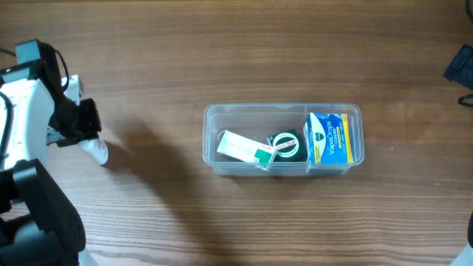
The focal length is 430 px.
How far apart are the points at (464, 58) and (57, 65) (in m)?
0.72
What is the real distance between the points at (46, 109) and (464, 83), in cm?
69.5
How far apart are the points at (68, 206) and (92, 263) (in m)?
0.12
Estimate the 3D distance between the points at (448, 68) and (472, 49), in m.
0.05
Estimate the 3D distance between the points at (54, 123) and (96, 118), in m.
0.09
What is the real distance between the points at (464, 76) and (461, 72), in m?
0.009
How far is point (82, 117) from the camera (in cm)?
77.5
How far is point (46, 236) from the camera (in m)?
0.48
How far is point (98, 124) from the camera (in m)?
0.78
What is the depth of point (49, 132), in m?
0.78
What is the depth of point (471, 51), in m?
0.79
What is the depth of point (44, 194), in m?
0.47
